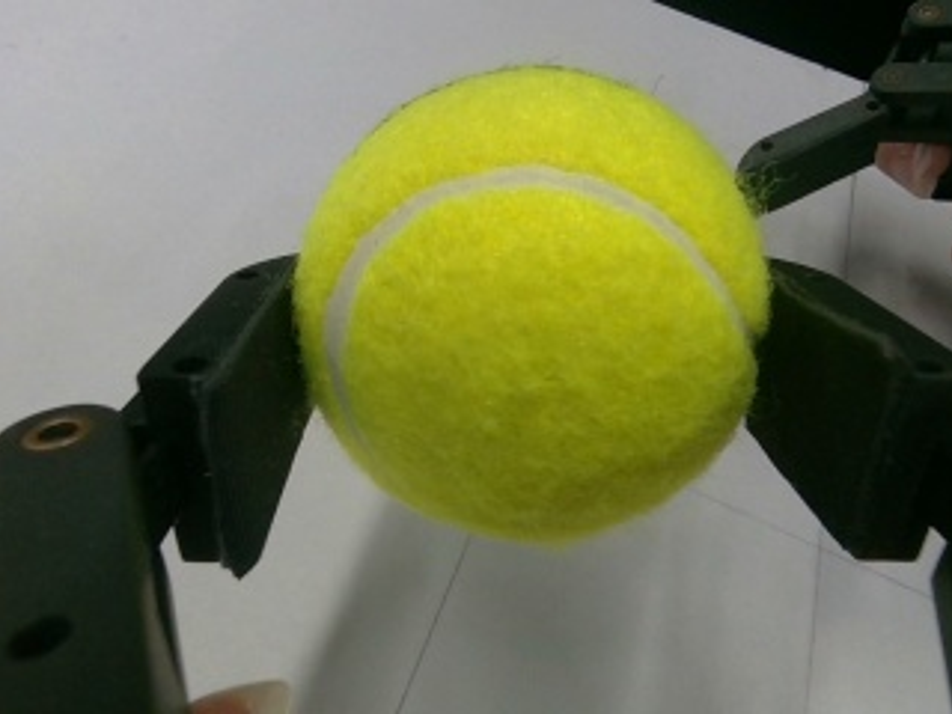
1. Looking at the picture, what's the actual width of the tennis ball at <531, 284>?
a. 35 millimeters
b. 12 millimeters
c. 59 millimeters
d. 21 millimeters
c
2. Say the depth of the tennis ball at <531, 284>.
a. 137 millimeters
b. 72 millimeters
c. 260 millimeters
b
